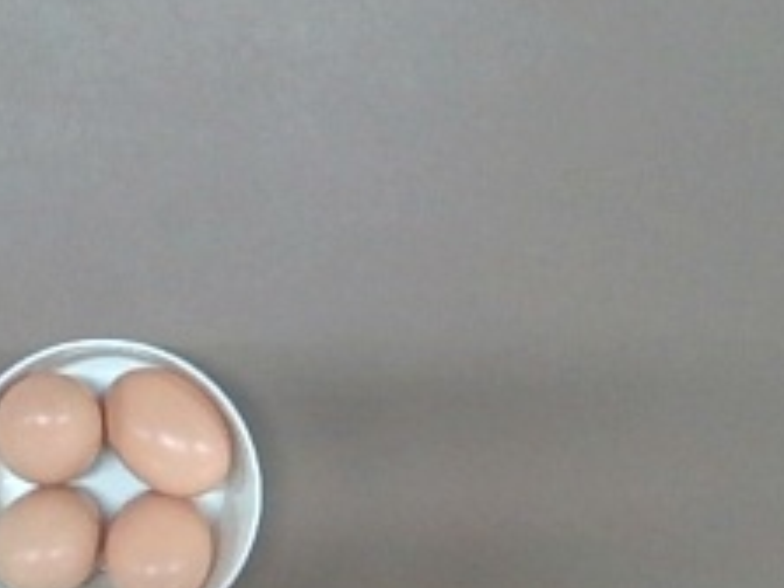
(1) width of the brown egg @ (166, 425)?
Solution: I'd put it at 0.056 m.
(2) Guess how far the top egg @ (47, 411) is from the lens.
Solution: Maybe 0.510 m.
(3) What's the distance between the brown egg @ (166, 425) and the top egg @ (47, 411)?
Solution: Somewhere around 0.046 m.
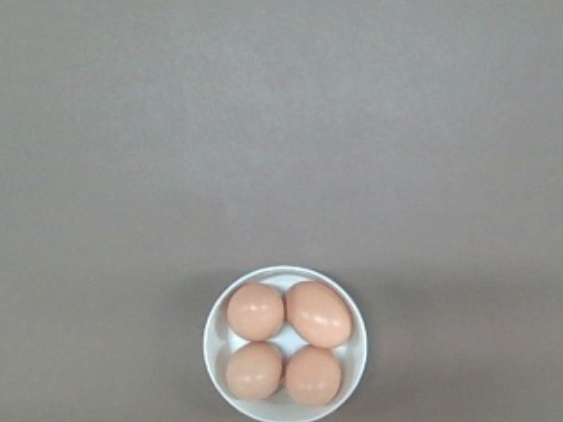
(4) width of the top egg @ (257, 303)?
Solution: I'd put it at 0.040 m.
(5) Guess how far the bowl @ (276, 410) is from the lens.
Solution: Maybe 0.521 m.
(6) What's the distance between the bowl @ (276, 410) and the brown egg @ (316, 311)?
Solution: Somewhere around 0.081 m.
